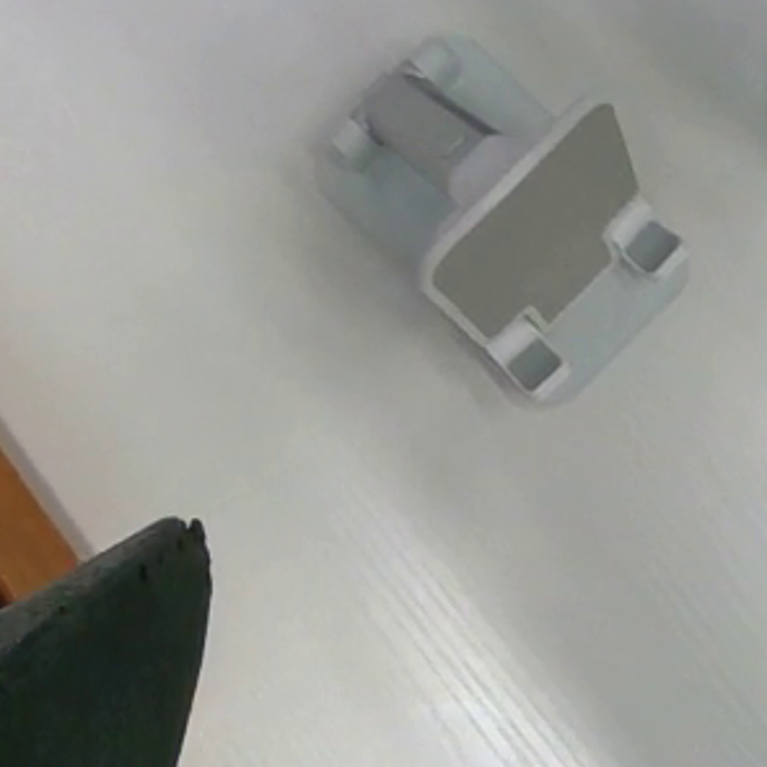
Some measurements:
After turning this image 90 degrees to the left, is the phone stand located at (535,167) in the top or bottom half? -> Top.
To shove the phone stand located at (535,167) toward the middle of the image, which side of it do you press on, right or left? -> Right.
